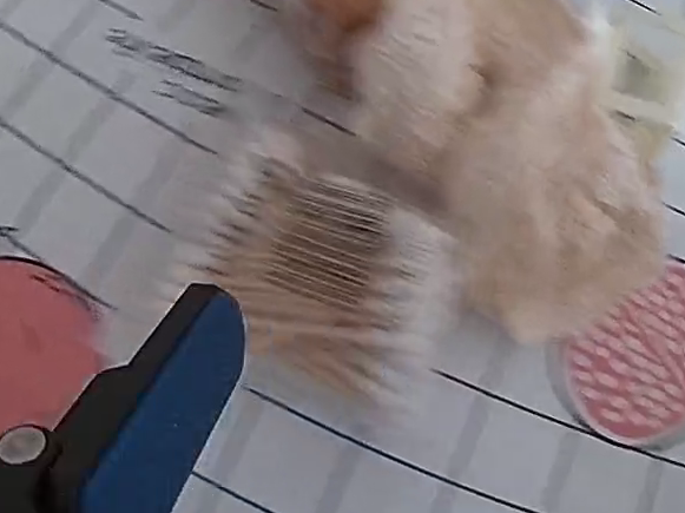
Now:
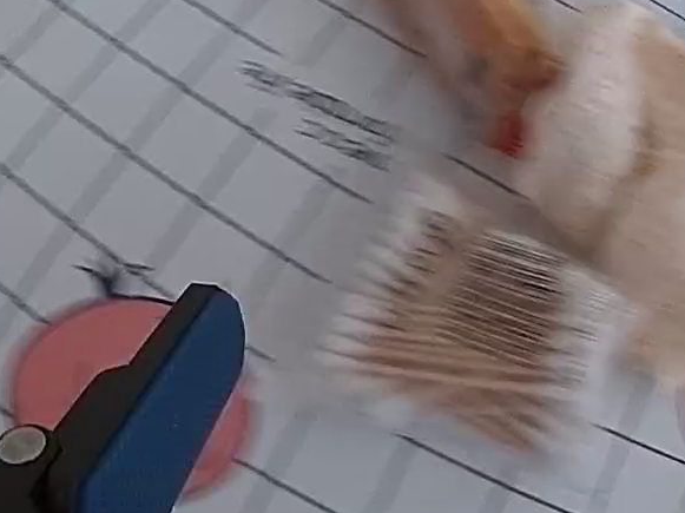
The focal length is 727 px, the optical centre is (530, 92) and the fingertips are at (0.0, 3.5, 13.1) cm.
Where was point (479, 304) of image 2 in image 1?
[304, 249]
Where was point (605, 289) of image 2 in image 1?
[432, 230]
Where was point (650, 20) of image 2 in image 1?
out of view
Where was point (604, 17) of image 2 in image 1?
out of view
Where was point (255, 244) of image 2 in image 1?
[112, 202]
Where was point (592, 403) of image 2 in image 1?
[426, 351]
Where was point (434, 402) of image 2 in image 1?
[269, 351]
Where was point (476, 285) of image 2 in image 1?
[304, 230]
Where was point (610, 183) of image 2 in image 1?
[441, 121]
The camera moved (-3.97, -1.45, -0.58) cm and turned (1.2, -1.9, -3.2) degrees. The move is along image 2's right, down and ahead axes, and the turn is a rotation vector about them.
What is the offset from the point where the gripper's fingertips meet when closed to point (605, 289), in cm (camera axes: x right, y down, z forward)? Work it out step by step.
Same point in image 1: (432, 230)
Lens distortion: small
Without the rotation = (432, 230) rotated by (-1.2, 1.9, 3.2) degrees = (448, 240)
Shift in x = 448 - 605 = -157 px
Pixels from centre = 448 - 530 = -82 px
Depth = (focal length · move right - pixels from centre · move ahead) / shift = (727 · (-3.97) - (-82) · (-0.58)) / (-157) = (-2886.19 - 47.56) / (-157) = -2933.75 / (-157) = 18.7 cm
Right of the camera ≈ 2.0 cm
Down from the camera ≈ 5.2 cm
From the fingertips = (right, down, depth) - fingertips = (2.0, 5.2, 18.7) - (0.0, 3.5, 13.1) = (2.0, 1.7, 5.6) cm
Between the fingers? no
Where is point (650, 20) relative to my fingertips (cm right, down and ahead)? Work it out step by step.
Same point in image 1: out of view, so can't triangulate
Depth by eye ≈ 24.2 cm
Right of the camera = (x - centre x) · depth / focal length = (650 - 530) · 24.2 / 727 = 4.0 cm
Down from the camera = (y - centre y) · depth / focal length = (20 - 92) · 24.2 / 727 = -2.4 cm
From the fingertips = (right, down, depth) - fingertips = (4.0, -2.4, 24.2) - (0.0, 3.5, 13.1) = (4.0, -5.9, 11.1) cm
Between the fingers? no
